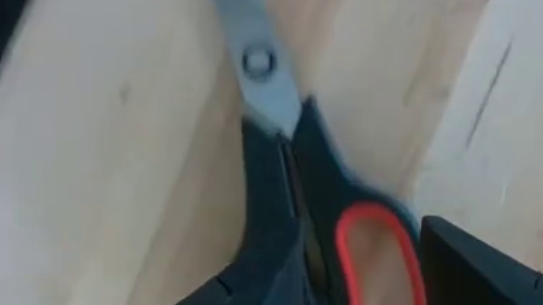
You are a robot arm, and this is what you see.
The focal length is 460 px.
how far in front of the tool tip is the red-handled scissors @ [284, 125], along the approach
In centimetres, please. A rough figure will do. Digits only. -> 4
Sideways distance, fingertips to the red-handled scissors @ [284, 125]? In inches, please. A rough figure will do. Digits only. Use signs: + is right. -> -1
